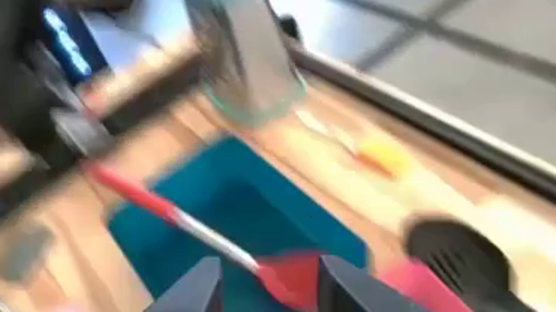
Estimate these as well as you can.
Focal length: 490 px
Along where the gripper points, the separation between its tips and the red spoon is 0.341 m.
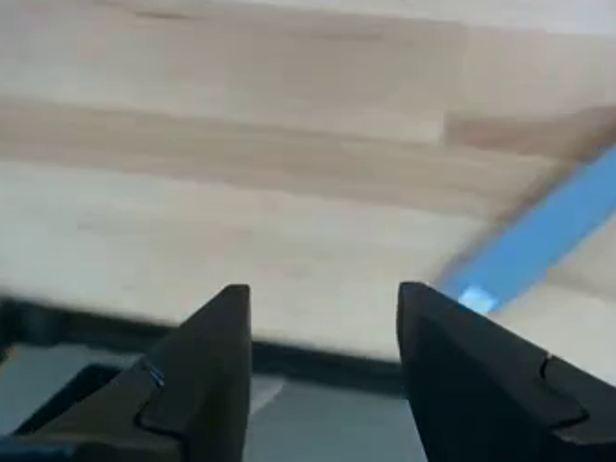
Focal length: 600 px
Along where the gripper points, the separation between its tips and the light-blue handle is 0.115 m.
